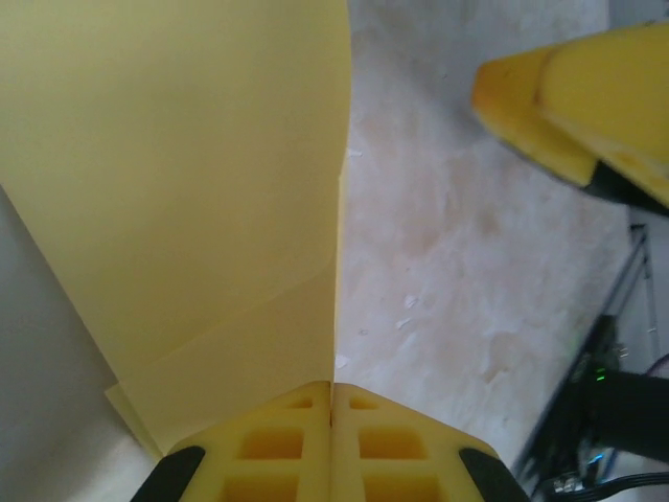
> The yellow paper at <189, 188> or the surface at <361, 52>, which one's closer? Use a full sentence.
Looking at the surface at <361, 52> and the yellow paper at <189, 188>, what sits nearer the lens is the yellow paper at <189, 188>.
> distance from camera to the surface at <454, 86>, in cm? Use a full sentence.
The range from the camera to the surface at <454, 86> is 21.1 centimetres.
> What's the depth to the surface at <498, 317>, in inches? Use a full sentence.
In this image, the depth of the surface at <498, 317> is roughly 9.6 inches.
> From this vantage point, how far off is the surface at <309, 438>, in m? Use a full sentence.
In this image, the depth of the surface at <309, 438> is roughly 0.068 metres.
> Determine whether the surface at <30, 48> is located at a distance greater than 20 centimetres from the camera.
no
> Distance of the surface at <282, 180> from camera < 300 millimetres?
yes
